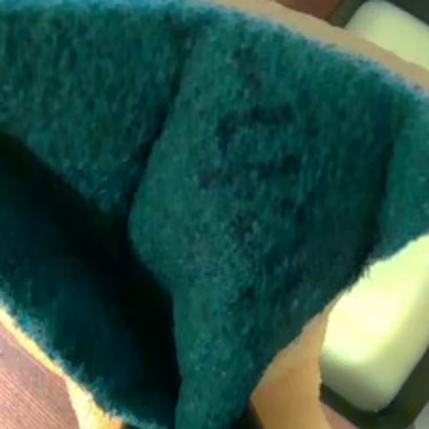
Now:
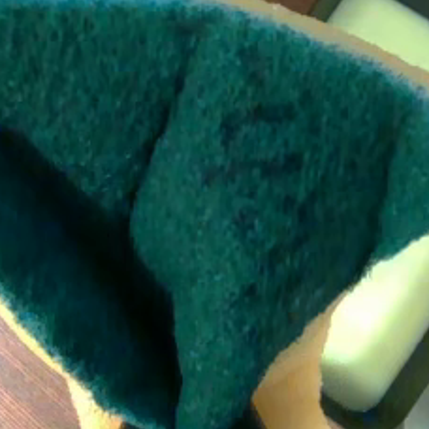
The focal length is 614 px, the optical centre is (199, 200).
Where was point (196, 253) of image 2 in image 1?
moved
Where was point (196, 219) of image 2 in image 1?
moved
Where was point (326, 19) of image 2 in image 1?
[339, 30]
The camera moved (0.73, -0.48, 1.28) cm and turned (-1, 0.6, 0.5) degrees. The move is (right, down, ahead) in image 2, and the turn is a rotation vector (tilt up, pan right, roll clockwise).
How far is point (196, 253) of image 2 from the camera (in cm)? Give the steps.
In image 1: it moved, so can't triangulate
Estimated depth ≈ 8.0 cm
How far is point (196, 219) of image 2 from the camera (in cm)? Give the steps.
In image 1: it moved, so can't triangulate
Estimated depth ≈ 7.9 cm
